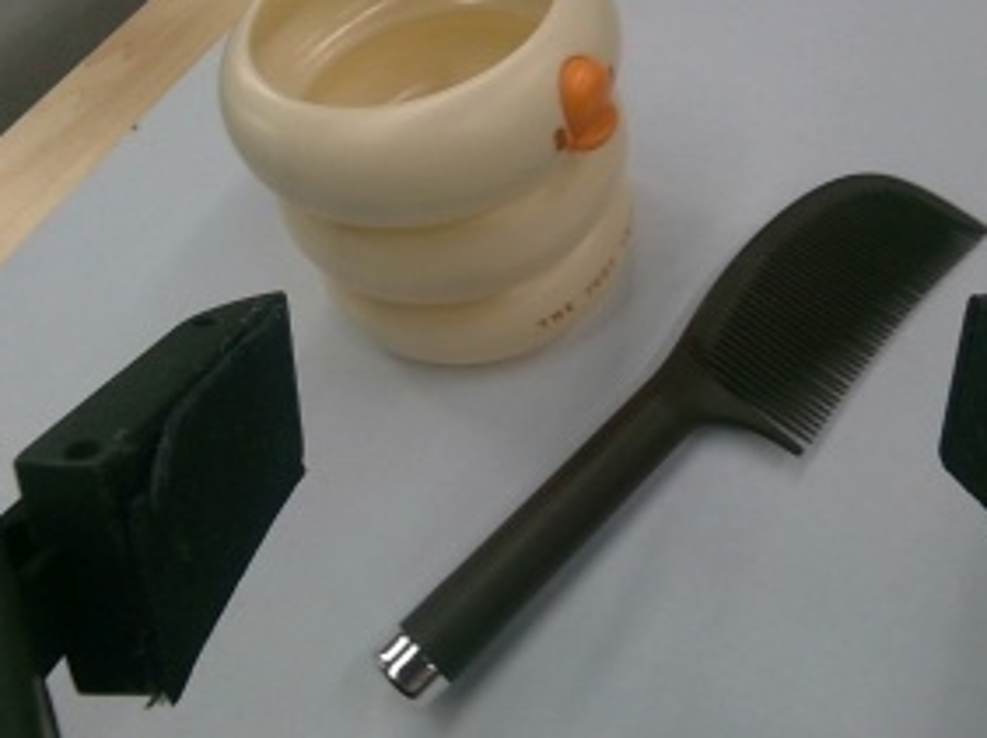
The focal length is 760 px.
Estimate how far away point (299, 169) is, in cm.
17.1
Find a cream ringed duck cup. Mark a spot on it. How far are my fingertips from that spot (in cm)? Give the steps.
Where the fingertips would meet: at (611, 362), depth ~ 11.2 cm
Cream ringed duck cup: at (439, 127), depth ~ 16.1 cm
Ahead = object depth - fingertip depth = 16.1 - 11.2 = 4.9 cm
Right of the fingertips ~ -3.2 cm
Down from the fingertips ~ -4.7 cm
Straight-line distance = sqrt(ahead**2 + right**2 + down**2) = sqrt(4.9**2 + (-3.2)**2 + (-4.7)**2) = 7.5 cm
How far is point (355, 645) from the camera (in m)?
0.197
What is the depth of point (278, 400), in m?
0.091
